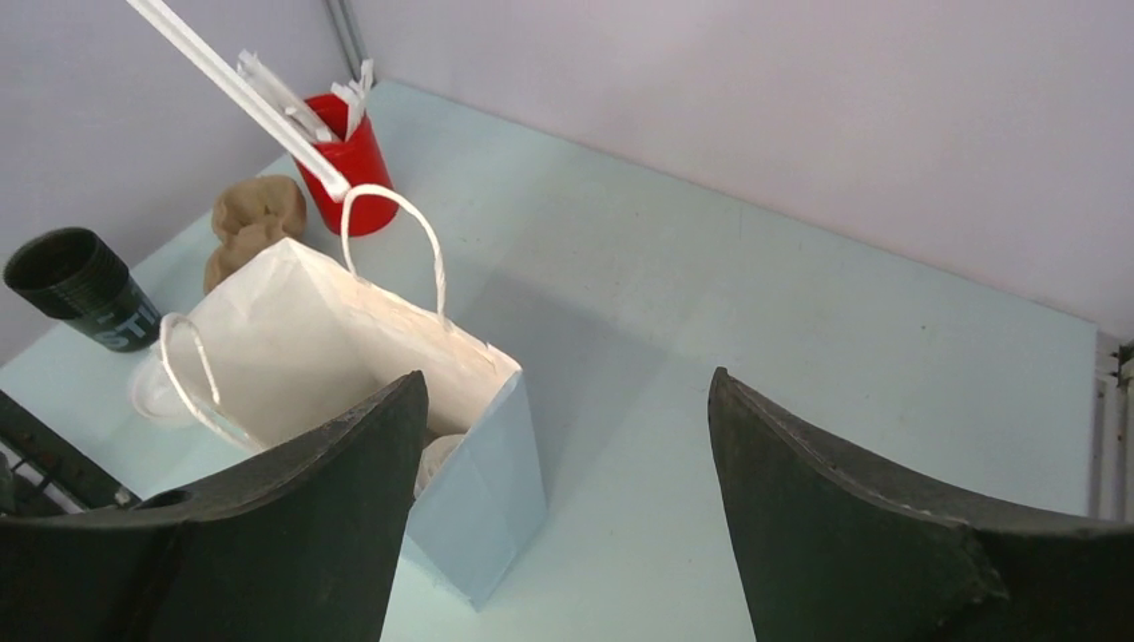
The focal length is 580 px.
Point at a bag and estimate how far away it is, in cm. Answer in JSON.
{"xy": [309, 337], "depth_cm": 47.5}
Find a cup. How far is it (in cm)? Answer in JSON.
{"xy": [64, 270], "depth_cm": 60.8}
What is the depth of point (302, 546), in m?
0.080
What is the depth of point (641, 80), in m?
0.756
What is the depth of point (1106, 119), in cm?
53.3
